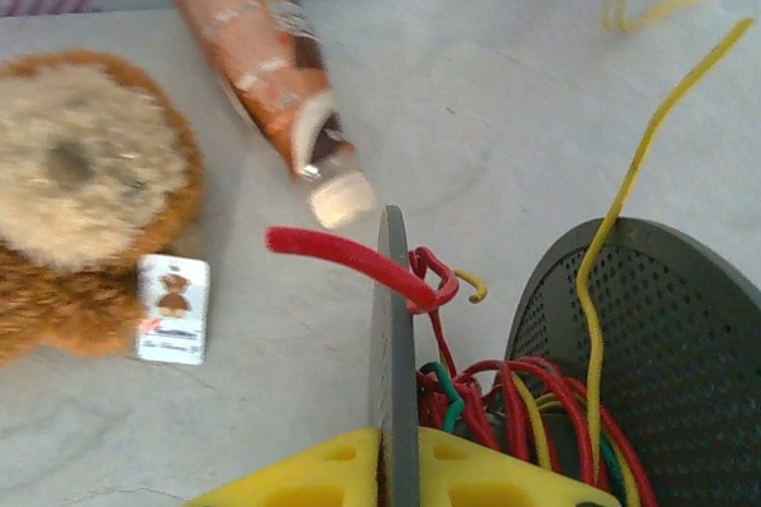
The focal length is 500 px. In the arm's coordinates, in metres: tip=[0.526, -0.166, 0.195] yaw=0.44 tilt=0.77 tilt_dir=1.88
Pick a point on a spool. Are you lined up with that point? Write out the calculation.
Spool: pixel (682, 378)
Going straight down, the gripper lands at: (353, 435)
Offset right in the picture ≈ 0.072 m
Offset up in the picture ≈ 0.015 m
Picture right, in the arm's axes = (cos(yaw), sin(yaw)) = (cos(0.44), sin(0.44)) = (0.905, 0.426)
Picture up, in the arm's axes = (-sin(yaw), cos(yaw)) = (-0.426, 0.905)
Move = offset right × picture right + offset up × picture up = 0.072 × (0.905, 0.426) + 0.015 × (-0.426, 0.905) = (0.059, 0.044) m
Target = tip + move = (0.526, -0.166) + (0.059, 0.044) = (0.585, -0.122) m
Distance to move = √(0.059² + 0.044²) = 0.074 m
Lined up (within 0.02 m)? 0.074 ≥ 0.02, so no
